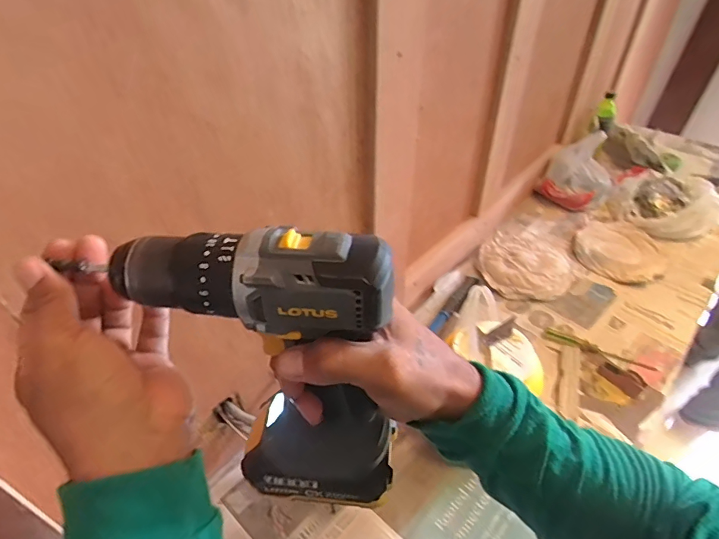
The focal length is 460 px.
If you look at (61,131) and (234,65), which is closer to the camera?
(61,131)

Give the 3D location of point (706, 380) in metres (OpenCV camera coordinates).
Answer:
(1.005, 0.320, 1.315)

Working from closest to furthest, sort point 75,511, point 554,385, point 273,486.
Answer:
point 75,511, point 273,486, point 554,385

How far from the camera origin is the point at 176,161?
0.45 metres

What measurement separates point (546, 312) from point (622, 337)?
0.471 ft

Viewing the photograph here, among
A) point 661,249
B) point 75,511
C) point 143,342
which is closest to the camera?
point 75,511

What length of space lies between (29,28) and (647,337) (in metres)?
1.00

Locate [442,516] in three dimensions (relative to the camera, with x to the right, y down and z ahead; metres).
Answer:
(0.123, 0.369, 0.678)

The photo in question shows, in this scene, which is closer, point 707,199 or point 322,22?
point 322,22

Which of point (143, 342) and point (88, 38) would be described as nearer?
point (143, 342)

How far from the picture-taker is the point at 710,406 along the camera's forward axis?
1.34 m

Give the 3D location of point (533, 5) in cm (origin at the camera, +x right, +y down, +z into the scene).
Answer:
(31.4, -47.8, 82.4)

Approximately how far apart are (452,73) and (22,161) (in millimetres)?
611

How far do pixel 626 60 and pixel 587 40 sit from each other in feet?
1.69

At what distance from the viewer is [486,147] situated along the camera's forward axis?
97.5 cm

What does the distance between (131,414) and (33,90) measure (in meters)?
0.26

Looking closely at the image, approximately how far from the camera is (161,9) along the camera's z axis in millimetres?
374

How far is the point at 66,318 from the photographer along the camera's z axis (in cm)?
25.2

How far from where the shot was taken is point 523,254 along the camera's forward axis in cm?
103.2

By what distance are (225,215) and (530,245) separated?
764 mm

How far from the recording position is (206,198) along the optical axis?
49.0 centimetres

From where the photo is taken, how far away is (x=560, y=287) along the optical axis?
0.98m

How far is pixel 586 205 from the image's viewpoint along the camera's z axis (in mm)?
1182
